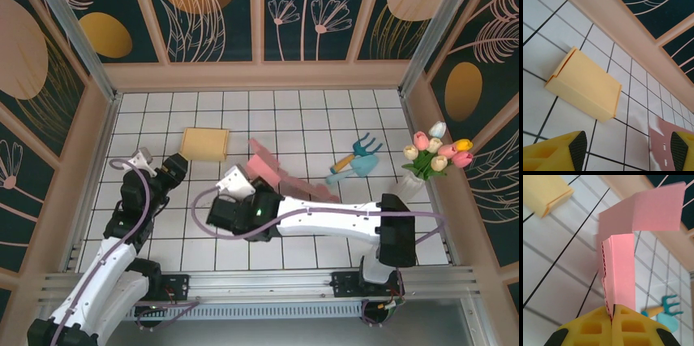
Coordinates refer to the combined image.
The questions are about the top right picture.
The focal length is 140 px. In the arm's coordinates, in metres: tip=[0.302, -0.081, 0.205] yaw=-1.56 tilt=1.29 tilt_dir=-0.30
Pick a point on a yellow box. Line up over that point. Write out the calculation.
Yellow box: pixel (582, 85)
Where the gripper would land: (525, 170)
Error right in the image ≈ 0.029 m
Error up in the image ≈ 0.148 m
Image right, in the arm's axes = (cos(yaw), sin(yaw)) = (cos(-1.56), sin(-1.56)) = (0.011, -1.000)
Image up, in the arm's axes = (-sin(yaw), cos(yaw)) = (1.000, 0.011)
Move = error right × image right + error up × image up = 0.029 × (0.011, -1.000) + 0.148 × (1.000, 0.011) = (0.148, -0.027) m
New position = tip + move = (0.302, -0.081) + (0.148, -0.027) = (0.450, -0.108) m
Distance to move = √(0.148² + (-0.027)²) = 0.150 m
Already lined up (within 0.02 m)? 0.150 ≥ 0.02, so no
